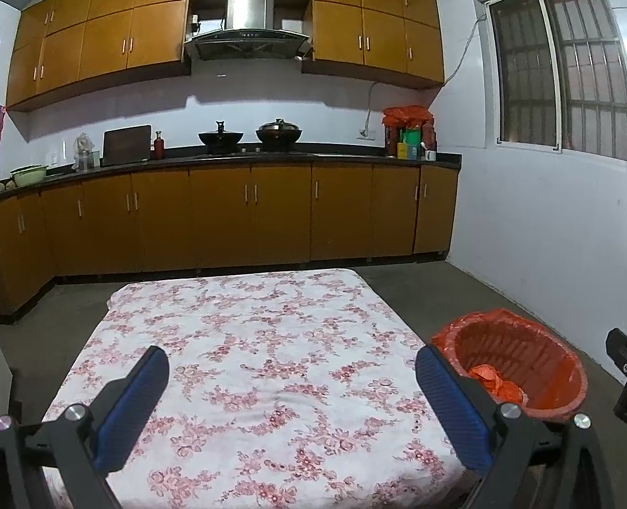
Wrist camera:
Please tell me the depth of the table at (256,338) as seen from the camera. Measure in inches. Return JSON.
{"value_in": 17.5}
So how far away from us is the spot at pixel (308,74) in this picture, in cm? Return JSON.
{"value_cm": 210.4}
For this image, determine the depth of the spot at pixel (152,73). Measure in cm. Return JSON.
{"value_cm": 167.3}
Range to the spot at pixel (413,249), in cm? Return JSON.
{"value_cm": 217.9}
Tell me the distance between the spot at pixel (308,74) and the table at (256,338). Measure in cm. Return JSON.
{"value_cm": 229.2}
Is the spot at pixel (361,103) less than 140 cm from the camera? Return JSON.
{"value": false}
